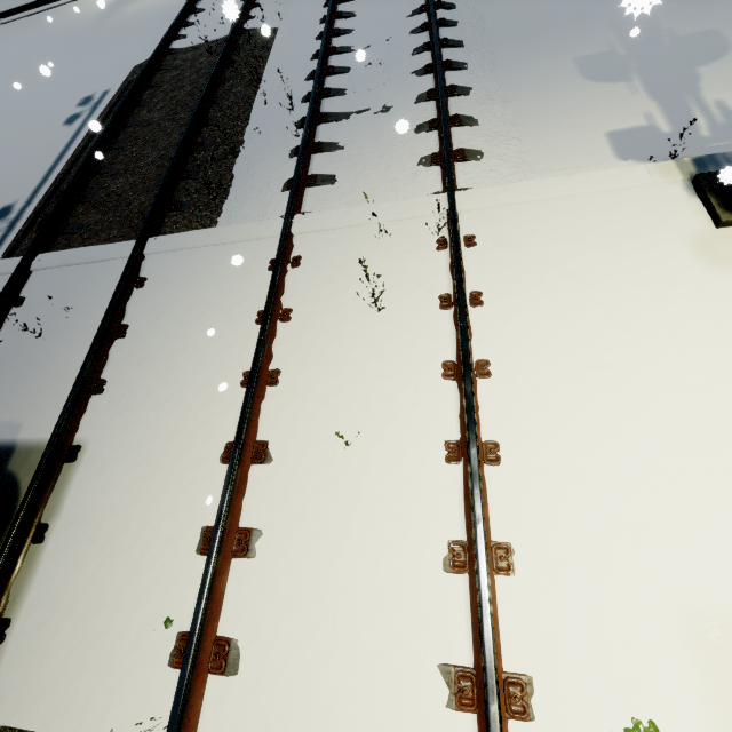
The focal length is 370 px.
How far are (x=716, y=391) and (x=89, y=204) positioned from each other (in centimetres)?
900

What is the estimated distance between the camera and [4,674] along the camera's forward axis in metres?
3.03

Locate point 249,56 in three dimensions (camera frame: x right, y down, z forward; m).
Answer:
(-2.61, -6.96, 8.23)

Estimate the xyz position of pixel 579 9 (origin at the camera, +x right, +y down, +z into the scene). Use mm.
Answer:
(3729, -6228, 6398)

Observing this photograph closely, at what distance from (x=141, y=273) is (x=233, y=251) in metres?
1.41

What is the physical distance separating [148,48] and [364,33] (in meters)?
6.90

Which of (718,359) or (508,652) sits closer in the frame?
(508,652)

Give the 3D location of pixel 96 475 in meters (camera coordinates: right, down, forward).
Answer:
(-2.75, 1.11, 3.73)

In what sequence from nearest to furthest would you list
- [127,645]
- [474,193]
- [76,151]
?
[127,645] < [474,193] < [76,151]

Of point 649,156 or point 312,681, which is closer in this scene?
point 312,681

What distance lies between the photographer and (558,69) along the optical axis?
5711mm

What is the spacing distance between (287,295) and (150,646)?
136 inches

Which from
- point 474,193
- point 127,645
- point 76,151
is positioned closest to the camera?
point 127,645

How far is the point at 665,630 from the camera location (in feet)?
7.57

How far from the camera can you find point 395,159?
17.0 ft

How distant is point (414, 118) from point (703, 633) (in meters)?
6.49

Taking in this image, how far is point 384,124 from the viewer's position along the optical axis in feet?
18.7

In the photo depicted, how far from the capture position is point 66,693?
2.86 metres

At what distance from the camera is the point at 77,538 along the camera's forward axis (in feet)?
11.3

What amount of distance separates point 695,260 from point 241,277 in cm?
482

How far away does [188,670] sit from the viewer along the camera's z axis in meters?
2.59

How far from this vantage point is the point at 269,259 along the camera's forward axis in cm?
470

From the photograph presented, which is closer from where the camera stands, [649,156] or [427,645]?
[427,645]
